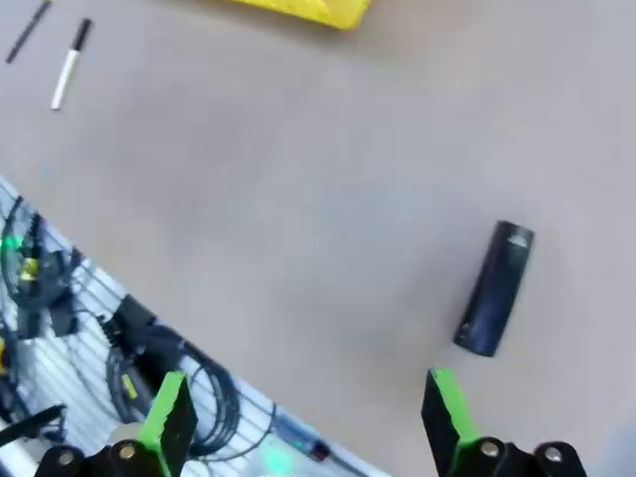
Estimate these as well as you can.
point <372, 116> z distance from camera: 391 millimetres
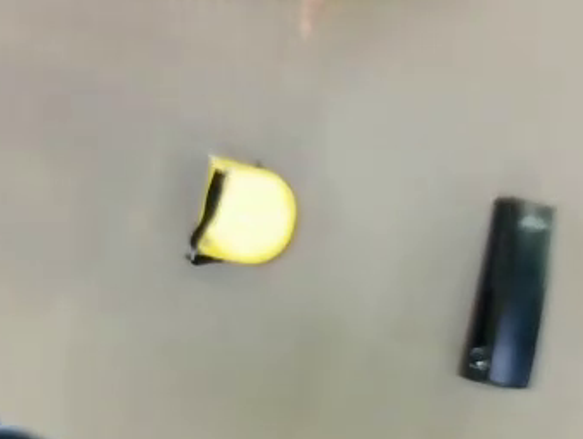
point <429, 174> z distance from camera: 385 millimetres
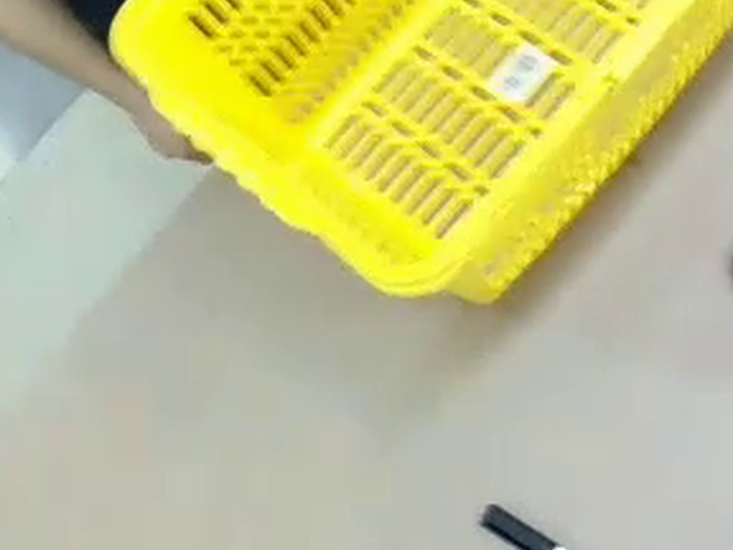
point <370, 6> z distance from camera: 623 millimetres
